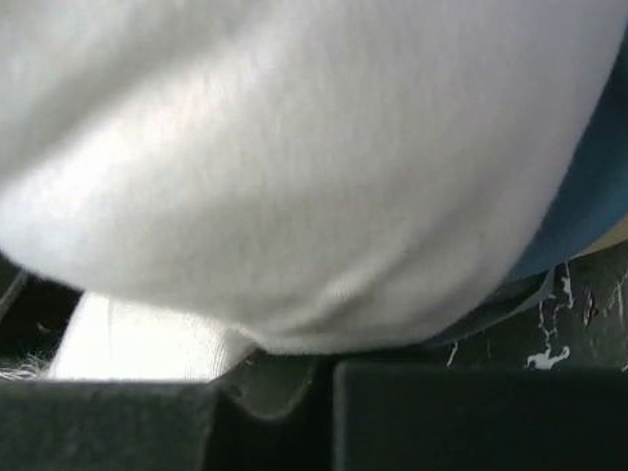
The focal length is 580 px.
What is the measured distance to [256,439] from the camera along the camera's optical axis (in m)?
0.05

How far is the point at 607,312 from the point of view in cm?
24.8

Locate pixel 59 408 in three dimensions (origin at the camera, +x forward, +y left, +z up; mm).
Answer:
(35, 14, -10)

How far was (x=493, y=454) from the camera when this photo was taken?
3.1cm

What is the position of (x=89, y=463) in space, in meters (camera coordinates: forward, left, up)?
(0.033, 0.012, -0.012)

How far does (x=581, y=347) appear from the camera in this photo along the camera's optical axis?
0.847 ft

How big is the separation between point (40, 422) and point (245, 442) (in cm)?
1.6

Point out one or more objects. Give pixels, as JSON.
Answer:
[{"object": "pillow", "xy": [252, 78]}]

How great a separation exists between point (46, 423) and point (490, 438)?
25 millimetres

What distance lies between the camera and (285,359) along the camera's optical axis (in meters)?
0.09

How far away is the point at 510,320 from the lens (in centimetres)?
28.1

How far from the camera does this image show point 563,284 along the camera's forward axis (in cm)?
26.0

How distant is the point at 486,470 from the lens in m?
0.03
